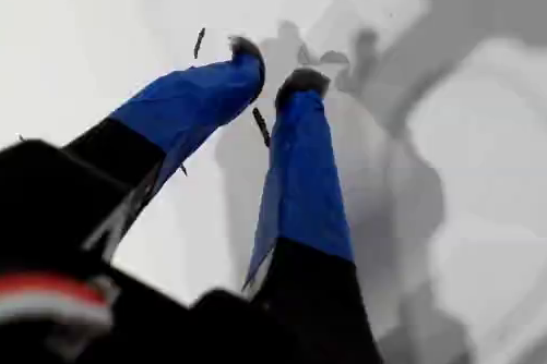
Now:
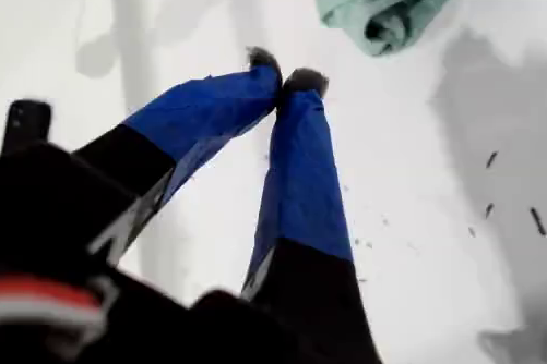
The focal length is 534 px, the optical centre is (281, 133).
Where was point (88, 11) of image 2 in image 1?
out of view
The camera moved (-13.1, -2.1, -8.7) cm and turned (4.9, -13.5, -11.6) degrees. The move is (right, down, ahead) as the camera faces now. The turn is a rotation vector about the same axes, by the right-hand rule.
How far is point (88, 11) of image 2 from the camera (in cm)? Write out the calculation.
Match in image 1: out of view, so can't triangulate
Depth by eye ≈ 51.2 cm
